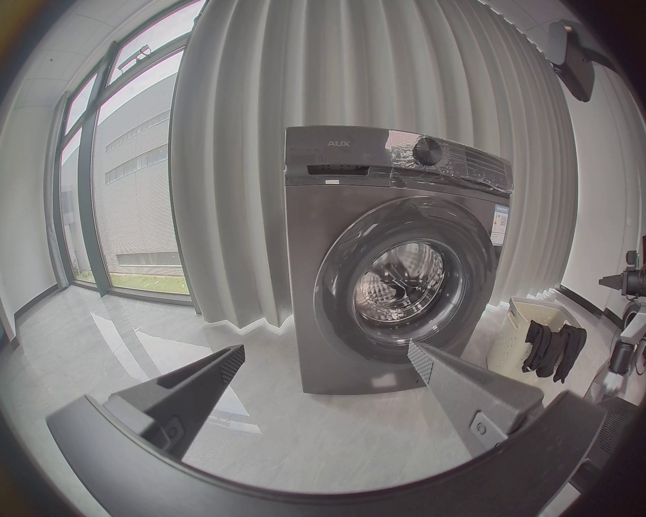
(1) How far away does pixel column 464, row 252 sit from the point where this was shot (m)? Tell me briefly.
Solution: The camera is 0.343 meters from pixel column 464, row 252.
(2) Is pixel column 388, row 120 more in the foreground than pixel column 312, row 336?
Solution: no
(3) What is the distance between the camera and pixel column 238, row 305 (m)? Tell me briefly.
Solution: 0.867 meters from the camera.
